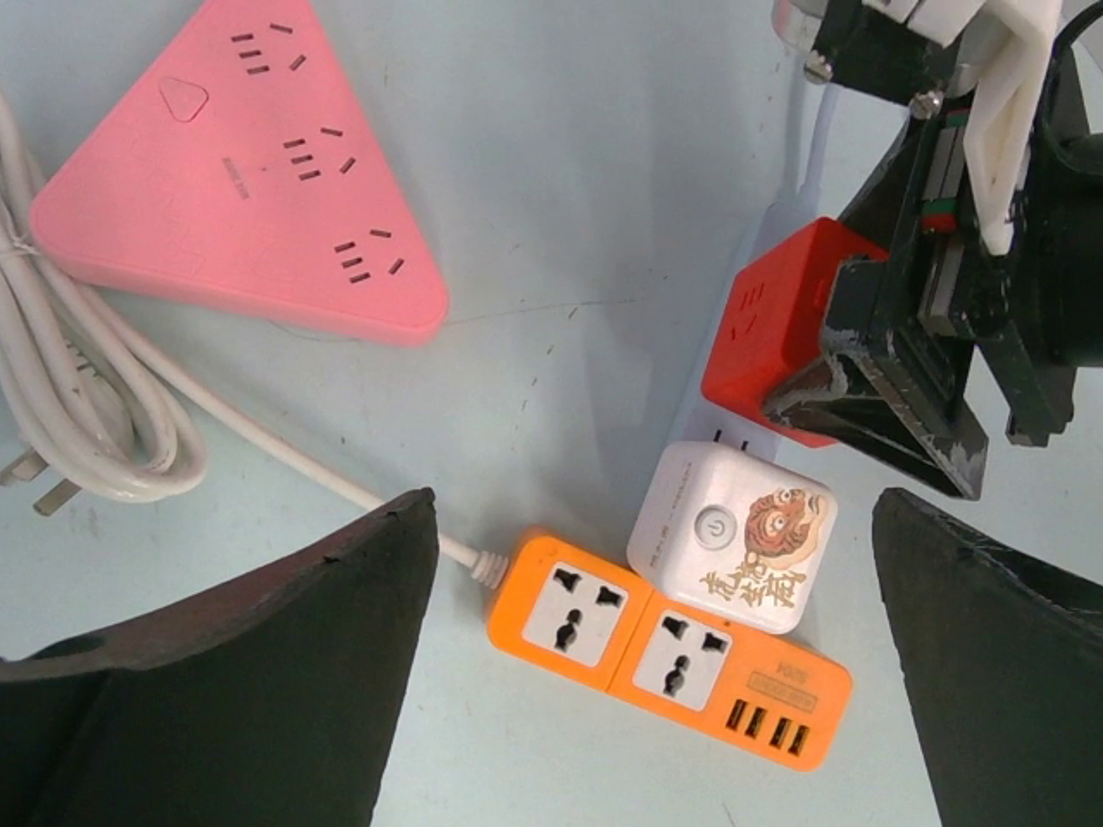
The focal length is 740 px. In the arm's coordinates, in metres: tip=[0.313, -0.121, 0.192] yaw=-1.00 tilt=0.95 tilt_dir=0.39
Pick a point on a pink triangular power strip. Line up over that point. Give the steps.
Pink triangular power strip: at (223, 202)
Going straight down, the gripper lands at: (560, 480)
Gap right in the image ≈ -0.125 m
Gap up in the image ≈ 0.102 m
Image right, in the arm's axes = (cos(yaw), sin(yaw)) = (cos(-1.00), sin(-1.00)) = (0.540, -0.841)
Image up, in the arm's axes = (-sin(yaw), cos(yaw)) = (0.841, 0.540)
Move = gap right · image right + gap up · image up = -0.125 · (0.540, -0.841) + 0.102 · (0.841, 0.540) = (0.018, 0.160) m
New position = tip + move = (0.313, -0.121) + (0.018, 0.160) = (0.331, 0.039) m
Distance to move = √(0.018² + 0.160²) = 0.161 m
Lined up before moving (within 0.02 m)? 0.161 ≥ 0.02, so no
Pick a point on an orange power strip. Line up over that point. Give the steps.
Orange power strip: at (583, 621)
Going straight down, the gripper lands at: (560, 480)
Gap right in the image ≈ 0.006 m
Gap up in the image ≈ -0.056 m
Image right, in the arm's axes = (cos(yaw), sin(yaw)) = (cos(-1.00), sin(-1.00)) = (0.540, -0.841)
Image up, in the arm's axes = (-sin(yaw), cos(yaw)) = (0.841, 0.540)
Move = gap right · image right + gap up · image up = 0.006 · (0.540, -0.841) + (-0.056) · (0.841, 0.540) = (-0.044, -0.035) m
New position = tip + move = (0.313, -0.121) + (-0.044, -0.035) = (0.269, -0.156) m
Distance to move = √((-0.044)² + (-0.035)²) = 0.056 m
Lined up before moving (within 0.02 m)? 0.056 ≥ 0.02, so no
